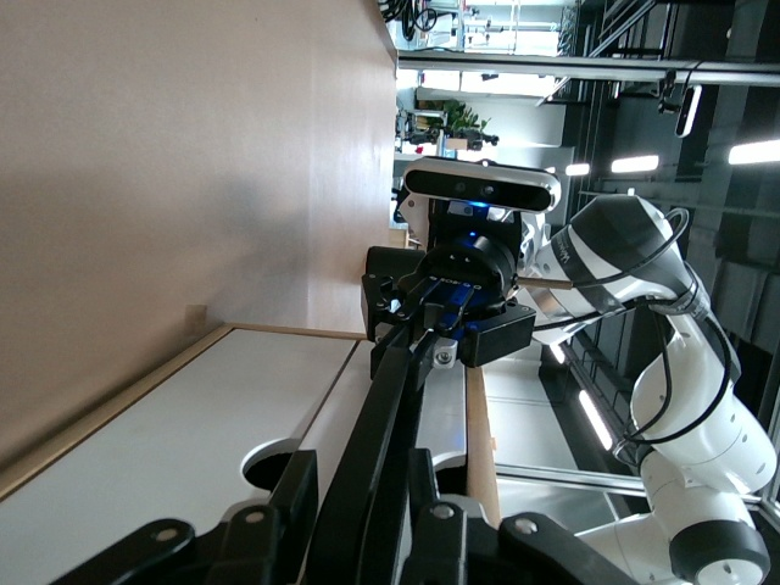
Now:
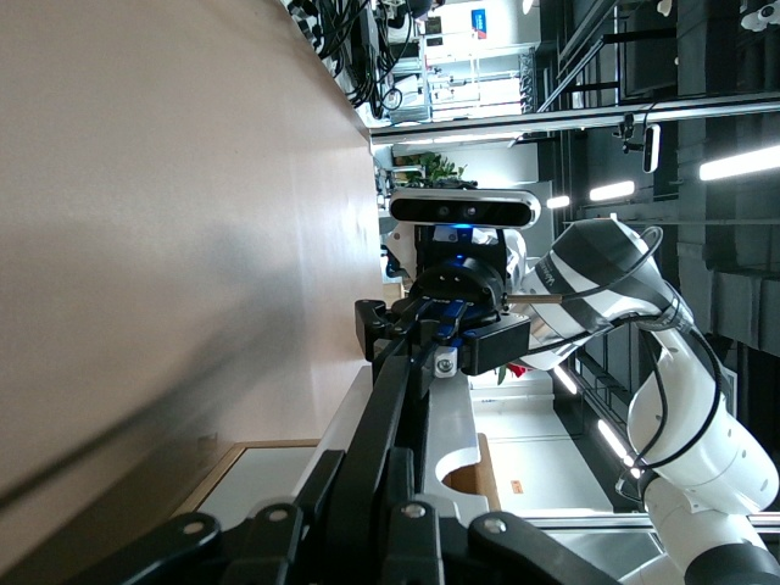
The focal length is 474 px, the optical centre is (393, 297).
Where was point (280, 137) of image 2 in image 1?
[304, 22]
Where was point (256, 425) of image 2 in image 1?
[247, 313]
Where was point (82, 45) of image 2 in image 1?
out of view
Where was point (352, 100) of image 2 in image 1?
[384, 12]
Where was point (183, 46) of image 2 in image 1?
out of view
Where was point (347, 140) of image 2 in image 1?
[373, 55]
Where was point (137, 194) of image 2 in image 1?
[143, 23]
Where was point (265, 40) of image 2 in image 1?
out of view
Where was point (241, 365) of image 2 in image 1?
[238, 247]
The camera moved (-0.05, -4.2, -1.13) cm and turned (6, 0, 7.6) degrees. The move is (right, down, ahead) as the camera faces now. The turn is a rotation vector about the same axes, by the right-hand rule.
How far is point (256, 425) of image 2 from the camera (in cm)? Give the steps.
Same point in image 1: (247, 313)
Lens distortion: small
Corrected for the turn = (247, 313) rotated by (-6, 0, -7.6) degrees = (252, 382)
Parallax in y = 382 - 425 = -43 px
Pixels from centre = 382 - 297 = 85 px
Depth = (focal length * move down - pixels from centre * move ahead) / parallax = (474 * (-4.2) - 85 * (-1.13)) / (-43) = (-1990.8 - (-96.05)) / (-43) = -1894.75 / (-43) = 44.1 cm
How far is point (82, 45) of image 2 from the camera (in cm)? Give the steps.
Same point in image 1: out of view, so can't triangulate
Depth by eye ~ 24.7 cm
